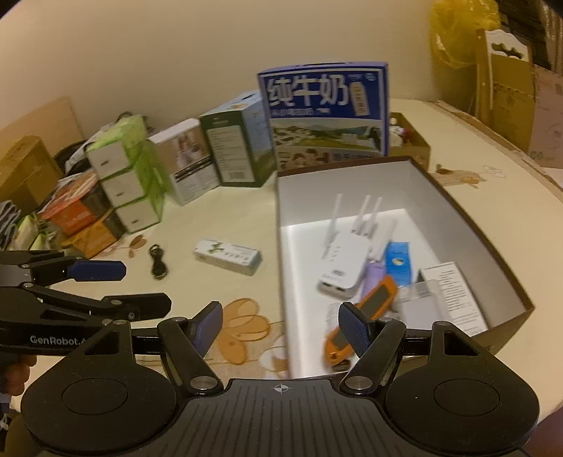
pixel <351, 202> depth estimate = 47.7 cm
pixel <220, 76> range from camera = 106.3 cm
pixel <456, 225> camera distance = 30.5 cm
